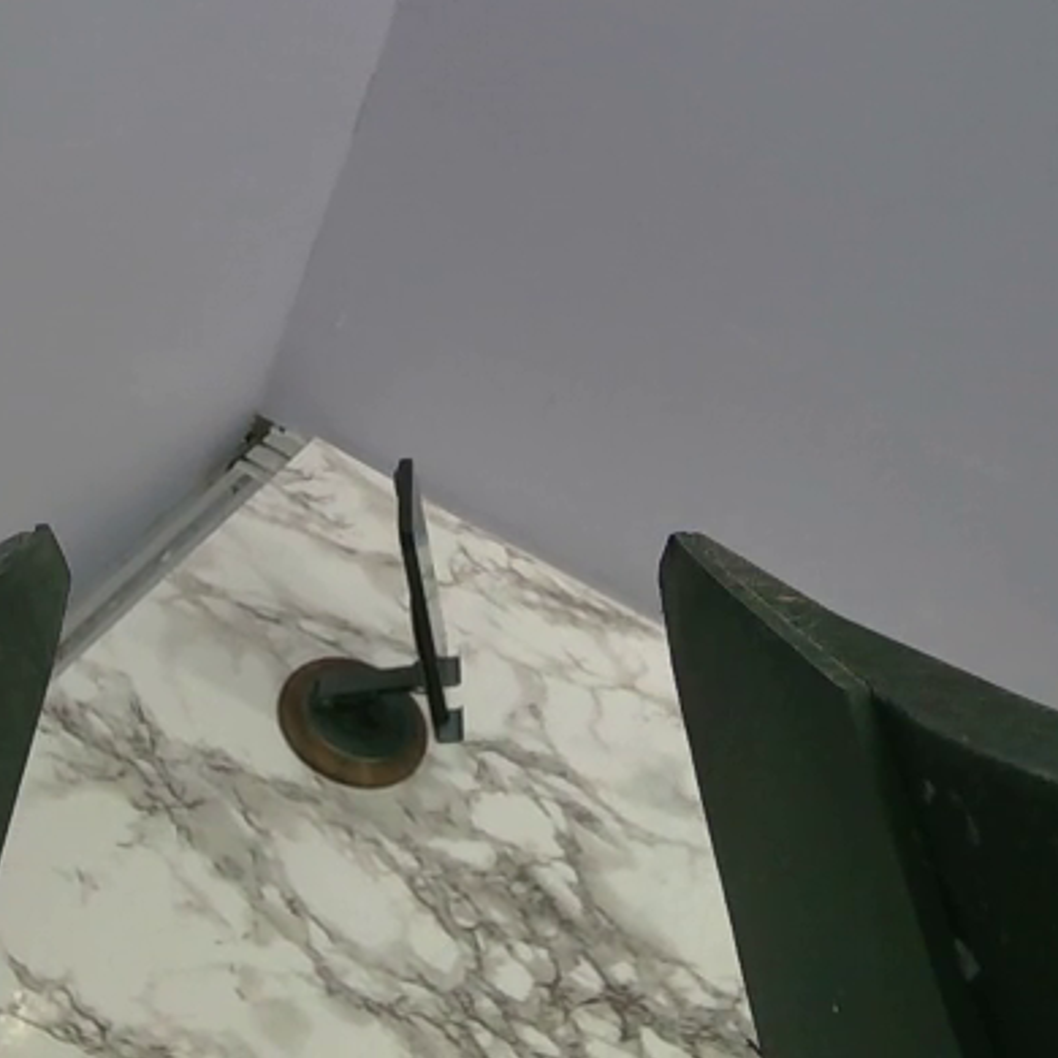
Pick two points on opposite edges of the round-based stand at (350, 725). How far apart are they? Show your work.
True span ~ 9.3 cm
Edges: (285, 683), (417, 769)
Span in the image = sqrt((417 - 285)**2 + (769 - 683)**2) = 158 px
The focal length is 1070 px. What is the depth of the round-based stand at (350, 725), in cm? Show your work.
Depth = focal length * true span / span in the image = 1070 * 9.3 / 158 = 63.0 cm
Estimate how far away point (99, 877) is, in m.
0.506
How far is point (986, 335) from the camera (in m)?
0.675
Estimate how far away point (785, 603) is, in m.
0.113
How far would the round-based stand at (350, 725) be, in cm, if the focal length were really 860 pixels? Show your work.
Depth = focal length * true span / span in the image = 860 * 9.3 / 158 = 50.6 cm
